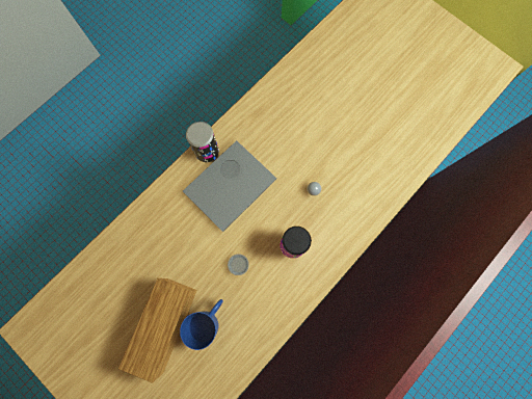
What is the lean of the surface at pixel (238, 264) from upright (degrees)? roughly 89°
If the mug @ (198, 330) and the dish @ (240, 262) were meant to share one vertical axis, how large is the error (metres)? roughly 0.169 m
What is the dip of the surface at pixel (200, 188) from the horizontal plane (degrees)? roughly 0°
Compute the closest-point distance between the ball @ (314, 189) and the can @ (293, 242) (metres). roughly 0.105 m
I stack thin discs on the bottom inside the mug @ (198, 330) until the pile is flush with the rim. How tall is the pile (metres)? roughly 0.078 m
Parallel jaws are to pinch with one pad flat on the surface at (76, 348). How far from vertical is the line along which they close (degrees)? roughly 0°
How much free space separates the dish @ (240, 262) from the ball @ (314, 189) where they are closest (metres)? roughly 0.231 m
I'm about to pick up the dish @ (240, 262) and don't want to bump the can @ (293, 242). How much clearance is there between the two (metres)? roughly 0.087 m
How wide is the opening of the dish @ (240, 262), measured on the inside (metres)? roughly 0.047 m
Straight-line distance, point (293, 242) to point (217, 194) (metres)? roughly 0.254 m
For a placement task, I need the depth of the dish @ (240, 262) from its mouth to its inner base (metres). roughly 0.010 m
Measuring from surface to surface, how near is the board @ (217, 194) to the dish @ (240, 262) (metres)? roughly 0.067 m
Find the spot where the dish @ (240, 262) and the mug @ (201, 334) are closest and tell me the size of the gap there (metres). roughly 0.068 m
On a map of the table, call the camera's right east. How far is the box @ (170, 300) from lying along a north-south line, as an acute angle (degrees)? roughly 19°
